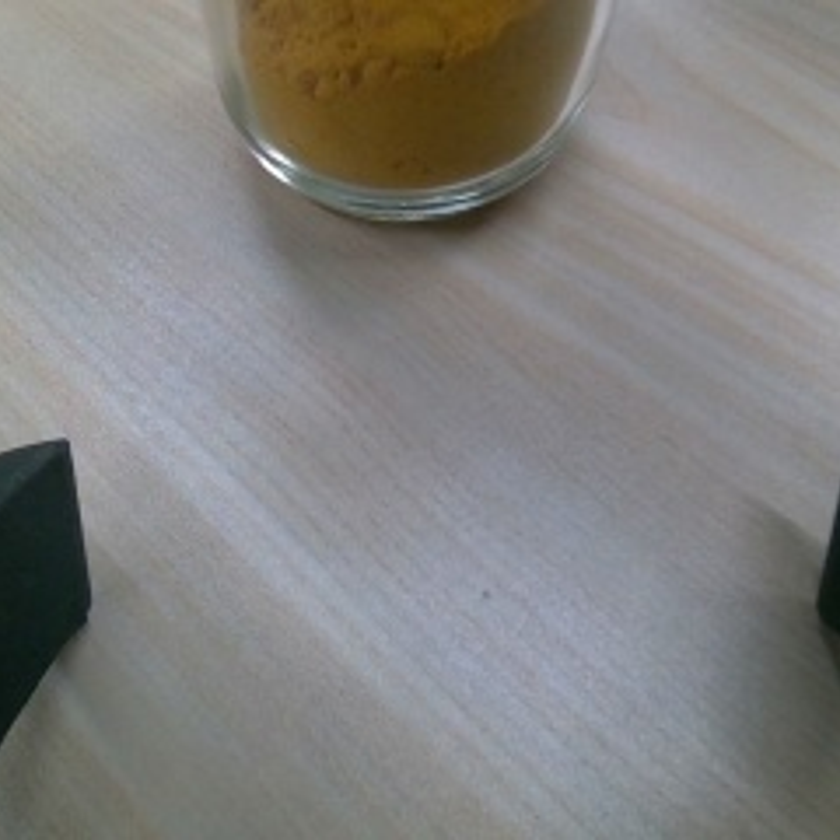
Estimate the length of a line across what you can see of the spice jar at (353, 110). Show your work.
Real size ≈ 4.0 cm
Edge pixels: (229, 110), (575, 110)
Size in pixels = 575 - 229 = 346 px
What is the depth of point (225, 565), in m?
0.08
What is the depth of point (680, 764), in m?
0.07
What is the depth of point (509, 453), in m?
0.08
